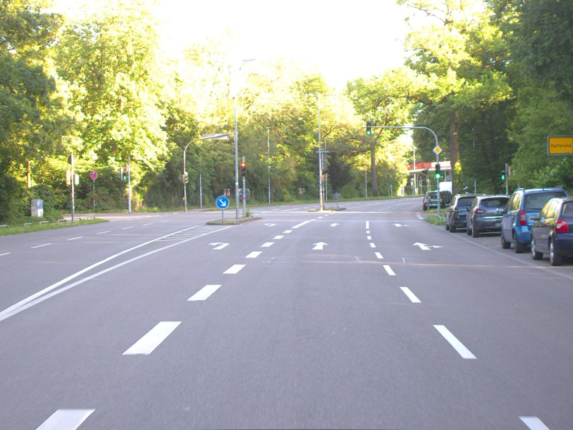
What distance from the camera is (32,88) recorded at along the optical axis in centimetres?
5545

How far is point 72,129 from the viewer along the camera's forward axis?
6346cm

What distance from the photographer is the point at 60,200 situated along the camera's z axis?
71416 mm

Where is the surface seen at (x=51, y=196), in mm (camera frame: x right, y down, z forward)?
(-13632, -1048, 71383)

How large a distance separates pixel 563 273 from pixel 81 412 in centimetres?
1648

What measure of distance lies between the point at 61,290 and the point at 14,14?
3289 cm

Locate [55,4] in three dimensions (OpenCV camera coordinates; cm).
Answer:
(-1030, -931, 5479)

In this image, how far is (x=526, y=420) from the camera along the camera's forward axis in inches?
332

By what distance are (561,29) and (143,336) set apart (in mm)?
31198

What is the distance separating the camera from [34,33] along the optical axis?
5655cm

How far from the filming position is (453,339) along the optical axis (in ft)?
42.9

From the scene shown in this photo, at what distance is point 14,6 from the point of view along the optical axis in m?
50.0

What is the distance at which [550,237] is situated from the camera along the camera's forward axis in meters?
27.7

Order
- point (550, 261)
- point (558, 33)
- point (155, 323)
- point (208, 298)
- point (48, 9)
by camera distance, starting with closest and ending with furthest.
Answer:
point (155, 323), point (208, 298), point (550, 261), point (558, 33), point (48, 9)

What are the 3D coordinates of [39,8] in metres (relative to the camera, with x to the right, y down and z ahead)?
(-11.04, -9.16, 54.89)

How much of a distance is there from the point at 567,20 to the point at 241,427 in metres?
34.5

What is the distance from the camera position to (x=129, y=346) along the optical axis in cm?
1240

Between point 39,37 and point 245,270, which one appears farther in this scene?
point 39,37

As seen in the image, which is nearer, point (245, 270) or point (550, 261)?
point (245, 270)

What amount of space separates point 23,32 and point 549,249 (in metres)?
35.1

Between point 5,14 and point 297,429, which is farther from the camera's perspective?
point 5,14

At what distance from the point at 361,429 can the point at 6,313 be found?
338 inches

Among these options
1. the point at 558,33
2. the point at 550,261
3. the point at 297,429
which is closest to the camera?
the point at 297,429
